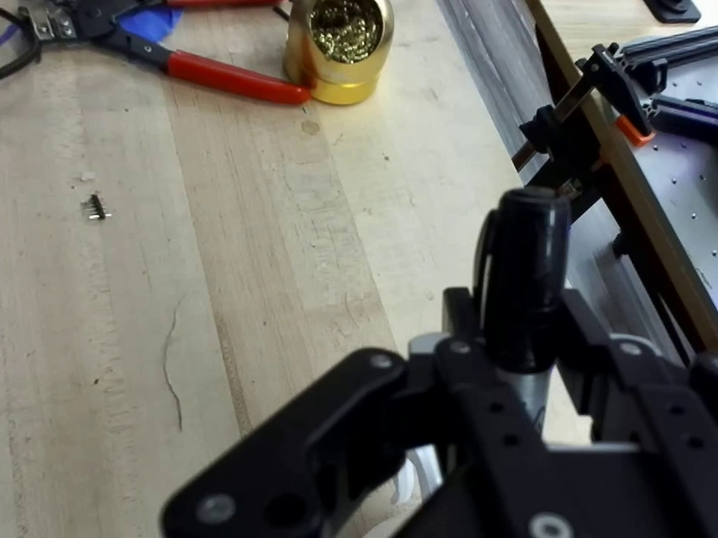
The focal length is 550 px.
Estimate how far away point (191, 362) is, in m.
0.278
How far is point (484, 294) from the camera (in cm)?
15.6
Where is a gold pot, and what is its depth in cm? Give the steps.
Location: (339, 28)
Endpoints: (285, 52), (387, 52)
Span in the image = 387 - 285 = 102 px
Actual span ≈ 6.8 cm
Depth = focal length · actual span / span in the image = 550 · 6.8 / 102 = 36.7 cm
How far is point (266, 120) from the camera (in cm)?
35.8
